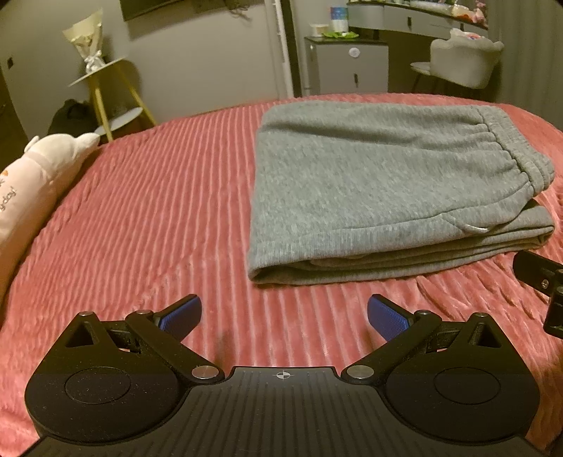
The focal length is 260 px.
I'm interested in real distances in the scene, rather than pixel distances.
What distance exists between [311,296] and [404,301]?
3.02 inches

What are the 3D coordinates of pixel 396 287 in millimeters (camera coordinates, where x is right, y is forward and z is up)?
(94, 202, -46)

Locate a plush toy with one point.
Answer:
[33, 183]

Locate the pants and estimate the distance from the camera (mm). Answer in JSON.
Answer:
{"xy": [380, 183], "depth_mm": 232}

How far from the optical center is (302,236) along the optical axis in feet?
0.643

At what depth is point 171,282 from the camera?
226mm

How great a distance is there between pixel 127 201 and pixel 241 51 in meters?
1.582

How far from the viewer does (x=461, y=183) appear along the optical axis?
0.672 feet

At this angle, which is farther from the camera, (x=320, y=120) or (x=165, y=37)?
(x=165, y=37)

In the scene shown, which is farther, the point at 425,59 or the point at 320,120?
the point at 425,59

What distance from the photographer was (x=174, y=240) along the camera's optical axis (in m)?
0.267

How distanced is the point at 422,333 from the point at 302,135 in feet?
0.848

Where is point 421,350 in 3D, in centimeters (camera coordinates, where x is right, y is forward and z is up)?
(4.6, 7.3, -4.0)

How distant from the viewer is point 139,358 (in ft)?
0.197

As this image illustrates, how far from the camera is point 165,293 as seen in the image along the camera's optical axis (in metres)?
0.219

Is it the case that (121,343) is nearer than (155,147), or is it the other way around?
(121,343)

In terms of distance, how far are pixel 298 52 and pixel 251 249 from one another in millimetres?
1478

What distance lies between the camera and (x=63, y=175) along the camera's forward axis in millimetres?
365

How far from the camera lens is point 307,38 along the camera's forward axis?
121.5cm
